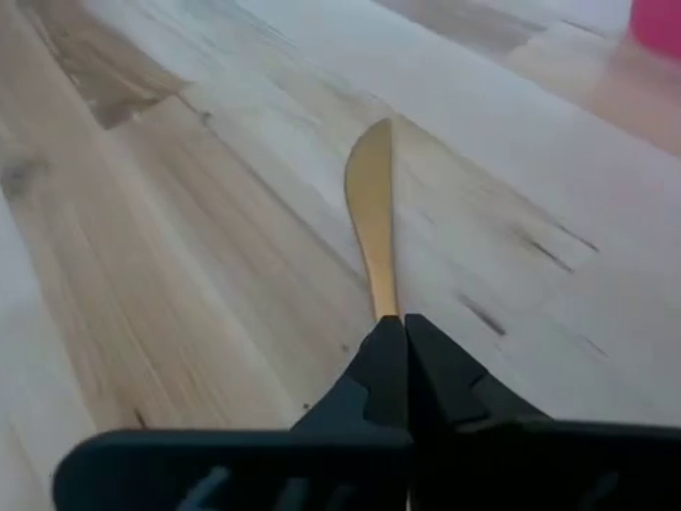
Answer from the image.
* **depth at point [673, 156]:** 135 millimetres
* **nearer item, point [97, 236] vs point [368, 344]:** point [368, 344]
* **point [440, 51] camera depth:** 184 millimetres
* **additional distance point [91, 57] beyond point [460, 172]:** 82 millimetres
* **point [40, 128] depth from viewpoint:** 200 millimetres
* **Distance (point [460, 172], point [673, 156]):** 63 millimetres
